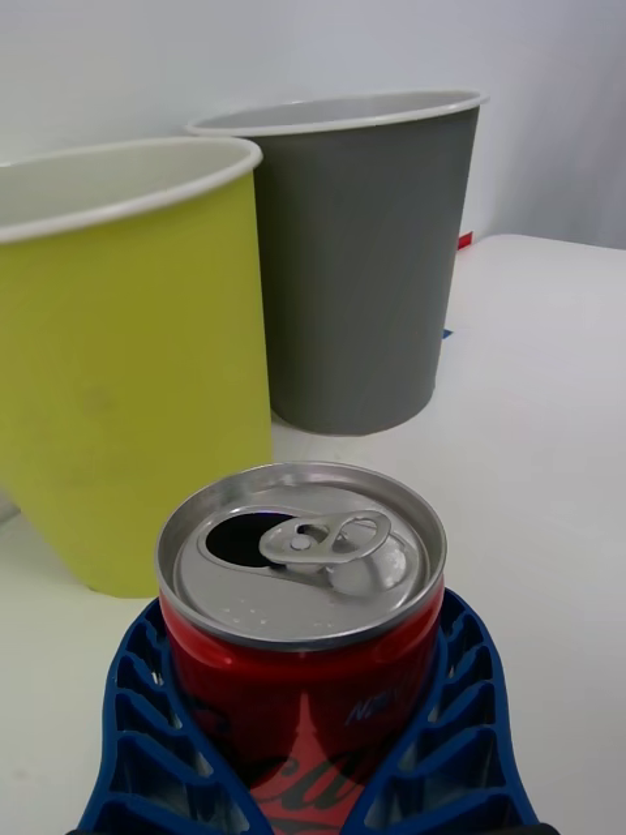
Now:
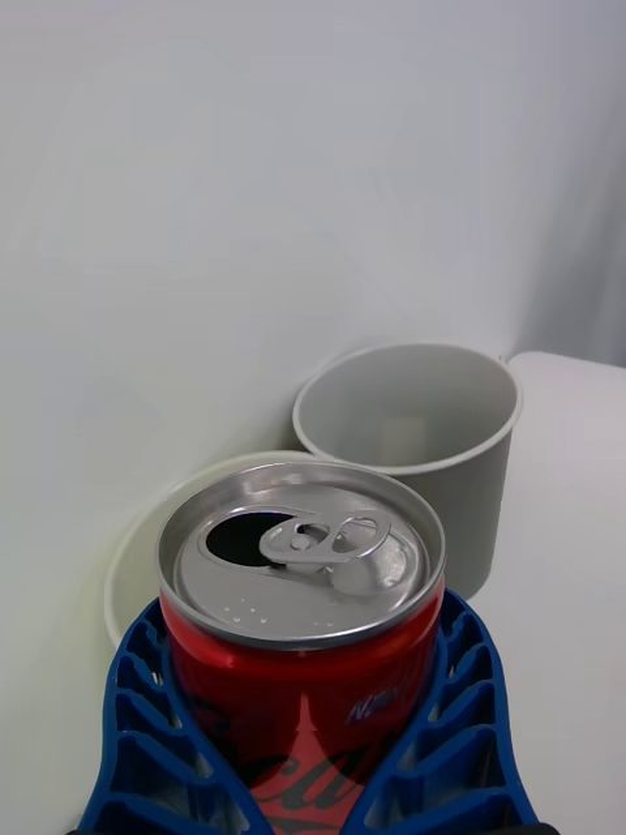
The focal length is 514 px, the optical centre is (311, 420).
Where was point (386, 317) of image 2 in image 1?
[333, 84]
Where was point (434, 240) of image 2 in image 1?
[403, 8]
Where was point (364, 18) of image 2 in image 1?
out of view
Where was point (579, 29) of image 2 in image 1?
out of view
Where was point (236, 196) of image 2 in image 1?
out of view
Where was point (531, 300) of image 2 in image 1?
[511, 170]
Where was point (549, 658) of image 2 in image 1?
[489, 481]
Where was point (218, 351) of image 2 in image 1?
out of view
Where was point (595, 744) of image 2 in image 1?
[537, 566]
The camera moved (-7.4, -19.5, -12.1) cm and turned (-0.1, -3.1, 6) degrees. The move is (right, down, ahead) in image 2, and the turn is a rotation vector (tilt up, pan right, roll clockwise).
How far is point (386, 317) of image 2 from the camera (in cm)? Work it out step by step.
Same point in image 1: (333, 84)
Lens distortion: small
Corrected for the turn = (333, 84) rotated by (0.1, 3.1, -6) degrees = (325, 80)
Disparity in y = 80 − 317 = -237 px
Pixels from centre = 80 − 420 = -340 px
Depth = (focal length × move down − pixels from centre × move ahead) / disparity = (514 × (-19.5) − (-340) × (-12.1)) / (-237) = (-10023 − 4114) / (-237) = -14137 / (-237) = 59.6 cm
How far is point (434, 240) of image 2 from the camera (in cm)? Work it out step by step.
Same point in image 1: (403, 8)
Lens distortion: small
Corrected for the turn = (403, 8) rotated by (0.1, 3.1, -6) degrees = (388, -6)
Disparity in y = -6 − 240 = -246 px
Pixels from centre = -6 − 420 = -426 px
Depth = (focal length × move down − pixels from centre × move ahead) / disparity = (514 × (-19.5) − (-426) × (-12.1)) / (-246) = (-10023 − 5154.6) / (-246) = -15177.6 / (-246) = 61.7 cm
